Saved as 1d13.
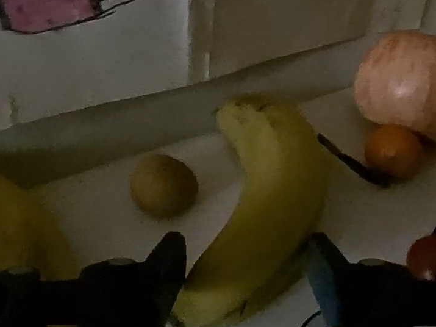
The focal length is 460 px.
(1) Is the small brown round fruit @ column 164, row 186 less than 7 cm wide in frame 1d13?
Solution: Yep.
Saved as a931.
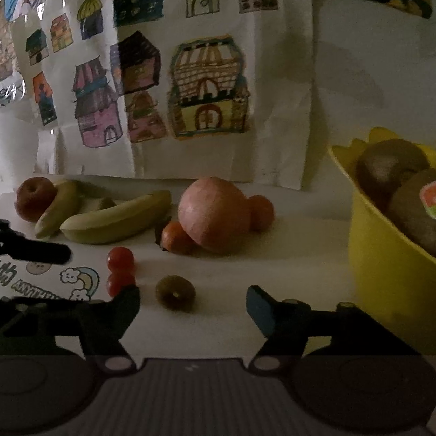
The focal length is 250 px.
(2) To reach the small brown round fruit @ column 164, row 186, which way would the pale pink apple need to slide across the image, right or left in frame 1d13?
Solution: Left.
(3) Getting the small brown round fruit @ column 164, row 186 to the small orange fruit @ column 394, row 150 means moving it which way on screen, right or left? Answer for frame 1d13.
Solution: Right.
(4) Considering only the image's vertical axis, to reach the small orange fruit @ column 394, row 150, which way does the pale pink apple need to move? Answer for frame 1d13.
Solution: Down.
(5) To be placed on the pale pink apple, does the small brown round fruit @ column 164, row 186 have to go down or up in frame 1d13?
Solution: Up.
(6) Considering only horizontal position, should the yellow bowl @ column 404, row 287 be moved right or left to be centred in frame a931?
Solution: Left.
